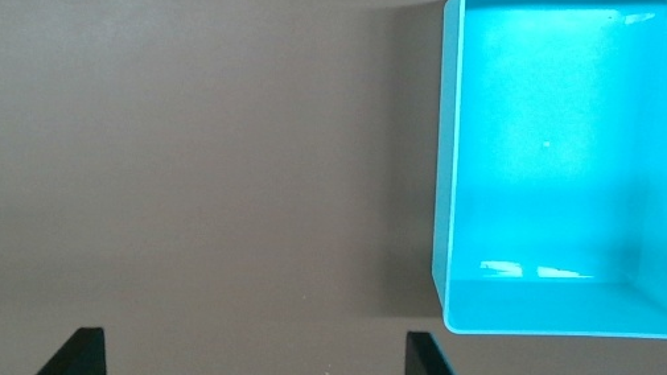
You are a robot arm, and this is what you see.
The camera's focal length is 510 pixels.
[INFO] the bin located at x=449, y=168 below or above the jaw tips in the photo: above
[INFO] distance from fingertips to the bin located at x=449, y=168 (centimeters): 34.5
